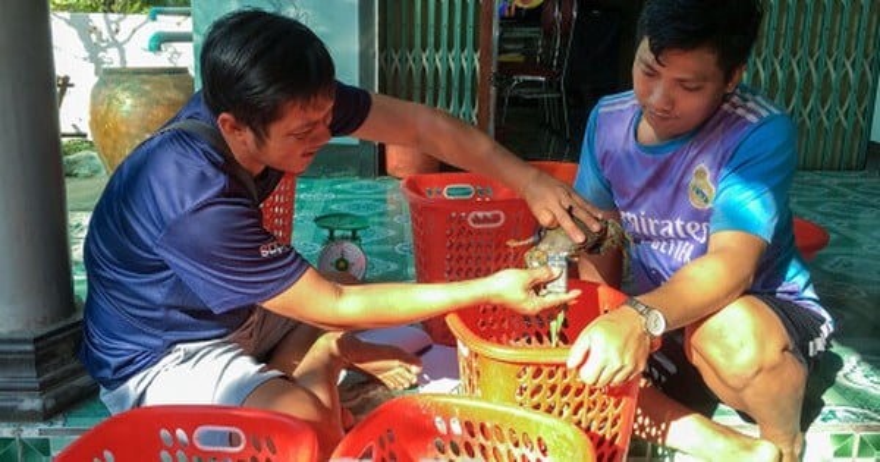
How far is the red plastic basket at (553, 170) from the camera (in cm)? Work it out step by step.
Opposite edges: (530, 162), (576, 174)
Real size ≈ 16.3 cm
Apparent size = sqrt((576 - 530)^2 + (174 - 162)^2) = 48 px
Focal length ≈ 770 px
Distance = focal length * real size / apparent size = 770 * 16.3 / 48 = 261.5 cm
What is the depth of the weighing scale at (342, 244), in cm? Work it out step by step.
Opposite edges: (341, 212), (341, 274)
Real size ≈ 21.4 cm
Apparent size = 274 - 212 = 62 px
Distance = focal length * real size / apparent size = 770 * 21.4 / 62 = 265.8 cm
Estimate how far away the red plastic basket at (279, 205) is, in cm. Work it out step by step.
Opposite edges: (287, 174), (283, 243)
Real size ≈ 23.0 cm
Apparent size = sqrt((287 - 283)^2 + (243 - 174)^2) = 69 px
Distance = focal length * real size / apparent size = 770 * 23.0 / 69 = 256.7 cm
